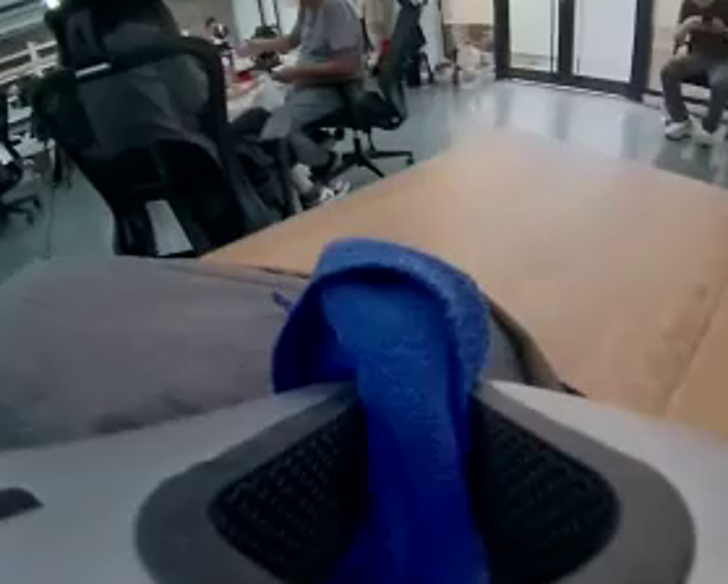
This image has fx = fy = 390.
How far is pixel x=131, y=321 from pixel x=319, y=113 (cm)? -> approx. 186.9cm
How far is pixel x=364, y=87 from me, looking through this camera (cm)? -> approx. 190.0cm
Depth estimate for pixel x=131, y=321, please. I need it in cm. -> approx. 20.0cm
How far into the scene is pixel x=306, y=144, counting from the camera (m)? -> approx. 2.015m
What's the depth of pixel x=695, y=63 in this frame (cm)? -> approx. 181.4cm
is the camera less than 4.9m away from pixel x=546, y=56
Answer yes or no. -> yes
